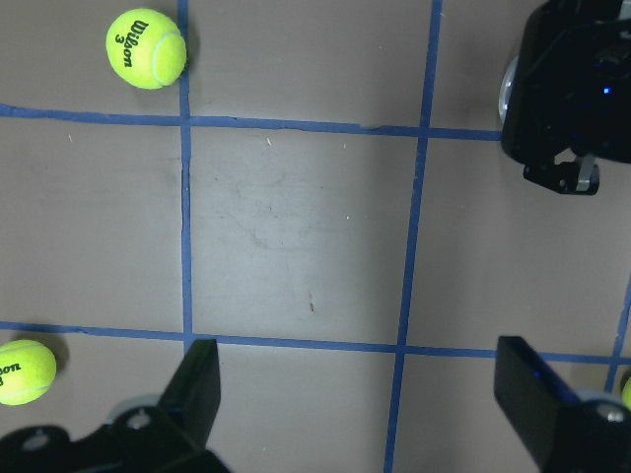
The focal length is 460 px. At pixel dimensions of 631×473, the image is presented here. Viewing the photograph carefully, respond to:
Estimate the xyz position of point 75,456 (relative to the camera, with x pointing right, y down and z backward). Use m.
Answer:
(-0.051, 0.046, -0.095)

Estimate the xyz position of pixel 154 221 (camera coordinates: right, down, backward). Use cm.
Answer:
(-17.9, -1.4, -48.7)

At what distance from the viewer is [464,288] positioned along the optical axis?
1.633 feet

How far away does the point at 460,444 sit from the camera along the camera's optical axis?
21.43 inches

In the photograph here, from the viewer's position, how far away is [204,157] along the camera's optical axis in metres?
0.469

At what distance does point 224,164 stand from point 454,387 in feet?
1.168

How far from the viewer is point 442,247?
48.7 cm

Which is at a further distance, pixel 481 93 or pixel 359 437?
pixel 359 437

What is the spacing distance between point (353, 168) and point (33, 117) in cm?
32.7

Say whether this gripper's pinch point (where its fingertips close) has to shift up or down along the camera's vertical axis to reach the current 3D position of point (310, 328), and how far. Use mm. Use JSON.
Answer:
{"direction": "down", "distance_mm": 66}

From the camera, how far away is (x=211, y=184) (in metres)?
0.476

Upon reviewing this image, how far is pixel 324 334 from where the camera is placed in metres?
0.514

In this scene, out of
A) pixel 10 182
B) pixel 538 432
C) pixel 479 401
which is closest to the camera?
pixel 538 432

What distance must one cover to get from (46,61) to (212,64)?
0.163m

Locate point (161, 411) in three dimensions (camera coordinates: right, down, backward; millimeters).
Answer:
(-38, 41, -106)

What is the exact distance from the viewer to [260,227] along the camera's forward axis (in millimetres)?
486

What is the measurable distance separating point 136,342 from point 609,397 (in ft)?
1.665

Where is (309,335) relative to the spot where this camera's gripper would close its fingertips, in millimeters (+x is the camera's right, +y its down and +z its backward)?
(-28, 74, -355)

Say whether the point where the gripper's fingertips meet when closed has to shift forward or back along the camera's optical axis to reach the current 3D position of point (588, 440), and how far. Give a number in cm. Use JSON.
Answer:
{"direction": "back", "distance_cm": 6.9}

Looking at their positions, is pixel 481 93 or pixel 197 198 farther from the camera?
pixel 197 198

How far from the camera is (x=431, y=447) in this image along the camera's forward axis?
54.6 cm

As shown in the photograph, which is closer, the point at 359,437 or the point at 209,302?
the point at 209,302

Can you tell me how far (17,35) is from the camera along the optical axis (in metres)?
0.444

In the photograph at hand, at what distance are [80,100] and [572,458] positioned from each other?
505mm

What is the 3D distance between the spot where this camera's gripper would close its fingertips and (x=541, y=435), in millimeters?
63

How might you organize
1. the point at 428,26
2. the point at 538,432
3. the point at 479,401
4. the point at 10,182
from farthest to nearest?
the point at 479,401
the point at 10,182
the point at 428,26
the point at 538,432

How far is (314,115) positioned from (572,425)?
1.302 feet
